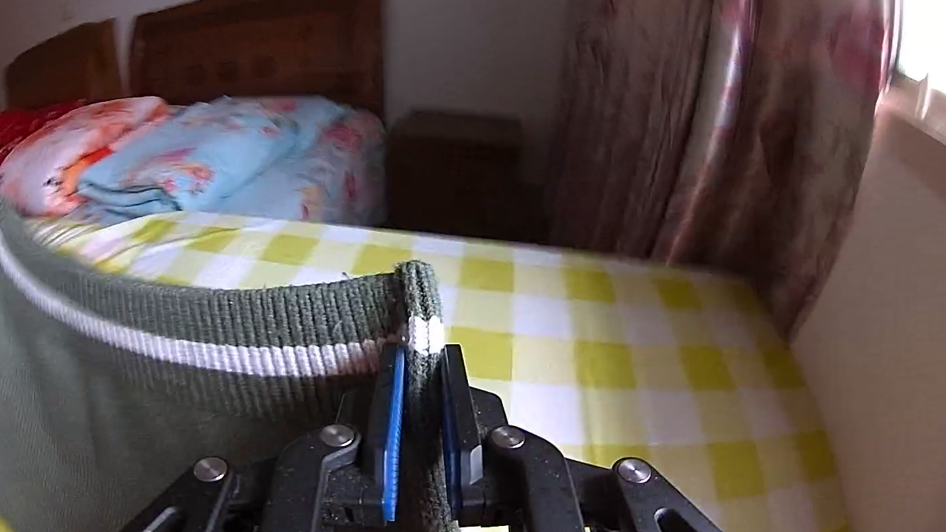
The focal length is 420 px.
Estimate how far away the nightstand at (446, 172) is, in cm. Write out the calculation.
Real size ≈ 52.7 cm
Opposite edges: (386, 168), (525, 179)
Size in the image = √((525 - 386)² + (179 - 168)²) = 139 px
Depth = focal length · real size / size in the image = 420 · 52.7 / 139 = 159.2 cm
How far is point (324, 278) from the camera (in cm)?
41.8
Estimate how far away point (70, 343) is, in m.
0.149
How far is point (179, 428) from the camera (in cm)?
13.7
